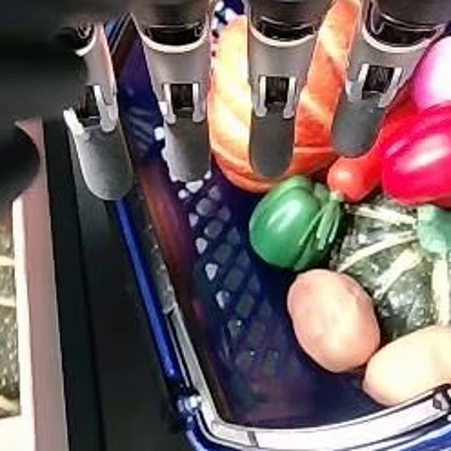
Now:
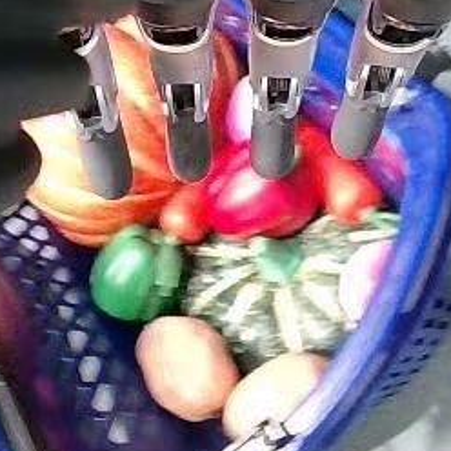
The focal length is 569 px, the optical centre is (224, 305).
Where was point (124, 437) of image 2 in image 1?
[273, 373]
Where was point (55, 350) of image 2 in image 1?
[215, 283]
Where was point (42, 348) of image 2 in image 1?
[205, 279]
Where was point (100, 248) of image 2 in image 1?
[263, 194]
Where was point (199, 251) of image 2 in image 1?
[358, 211]
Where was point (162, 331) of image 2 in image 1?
[314, 283]
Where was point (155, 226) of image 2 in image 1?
[320, 180]
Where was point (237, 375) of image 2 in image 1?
[381, 337]
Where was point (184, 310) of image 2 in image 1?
[333, 266]
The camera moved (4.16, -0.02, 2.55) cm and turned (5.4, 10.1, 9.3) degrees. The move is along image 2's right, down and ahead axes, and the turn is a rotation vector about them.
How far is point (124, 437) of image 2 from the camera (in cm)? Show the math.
Match in image 1: (273, 373)
Lens distortion: small
Corrected for the turn = (273, 373) rotated by (-5.4, -10.1, -9.3) degrees = (188, 427)
Disparity in x = 188 - 124 = 64 px
Pixels from centre = 188 - 224 = -36 px
Depth = (focal length * move right - pixels from centre * move ahead) / disparity = (569 * 4.16 - (-36) * 2.55) / 64 = (2367.04 - (-91.8)) / 64 = 2458.84 / 64 = 38.4 cm
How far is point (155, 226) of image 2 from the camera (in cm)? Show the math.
Match in image 1: (320, 180)
Lens distortion: small
Corrected for the turn = (320, 180) rotated by (-5.4, -10.1, -9.3) degrees = (202, 231)
Disparity in x = 202 - 155 = 47 px
Pixels from centre = 202 - 224 = -22 px
Depth = (focal length * move right - pixels from centre * move ahead) / disparity = (569 * 4.16 - (-22) * 2.55) / 47 = (2367.04 - (-56.1)) / 47 = 2423.14 / 47 = 51.6 cm
